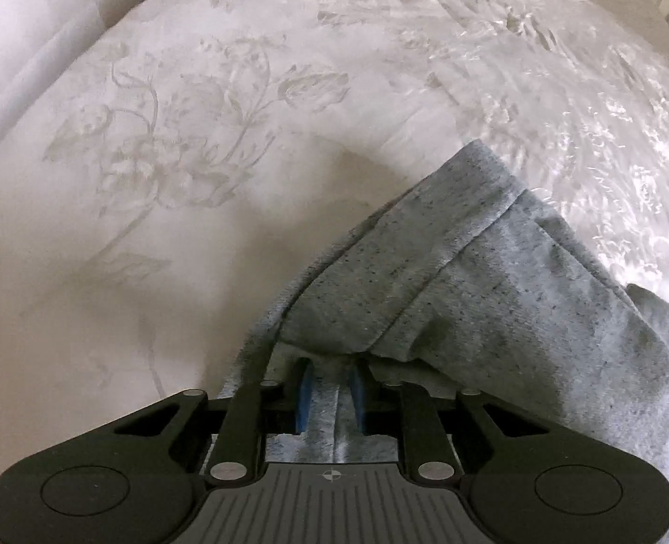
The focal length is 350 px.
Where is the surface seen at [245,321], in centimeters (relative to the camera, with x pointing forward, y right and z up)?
(16.2, -4.2, -2.3)

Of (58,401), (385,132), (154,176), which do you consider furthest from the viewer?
(385,132)

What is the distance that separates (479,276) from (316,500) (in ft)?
0.460

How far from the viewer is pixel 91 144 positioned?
0.191 metres

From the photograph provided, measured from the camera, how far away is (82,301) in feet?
0.497

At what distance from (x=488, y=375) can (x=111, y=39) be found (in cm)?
42.9

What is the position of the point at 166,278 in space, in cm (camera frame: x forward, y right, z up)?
(16.5, -8.5, -0.3)

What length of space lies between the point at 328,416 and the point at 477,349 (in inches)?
3.00

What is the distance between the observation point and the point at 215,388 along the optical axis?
0.484 feet

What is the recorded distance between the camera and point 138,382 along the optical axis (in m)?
0.142

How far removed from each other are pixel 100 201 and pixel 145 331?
3.58 inches

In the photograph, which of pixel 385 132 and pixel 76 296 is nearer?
pixel 76 296

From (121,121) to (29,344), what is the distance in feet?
0.532

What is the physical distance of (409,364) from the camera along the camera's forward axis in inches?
5.95

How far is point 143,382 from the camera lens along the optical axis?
5.60 inches

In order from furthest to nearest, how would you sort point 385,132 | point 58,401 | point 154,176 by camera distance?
point 385,132, point 154,176, point 58,401

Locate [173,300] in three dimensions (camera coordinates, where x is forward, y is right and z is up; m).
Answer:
(0.161, -0.079, -0.013)

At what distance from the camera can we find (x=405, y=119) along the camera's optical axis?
232 mm

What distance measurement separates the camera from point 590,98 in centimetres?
29.1

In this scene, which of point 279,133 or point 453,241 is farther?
point 279,133

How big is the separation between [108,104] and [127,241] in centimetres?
13.3

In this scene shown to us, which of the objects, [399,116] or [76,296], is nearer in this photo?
[76,296]

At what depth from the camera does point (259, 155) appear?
20.4cm
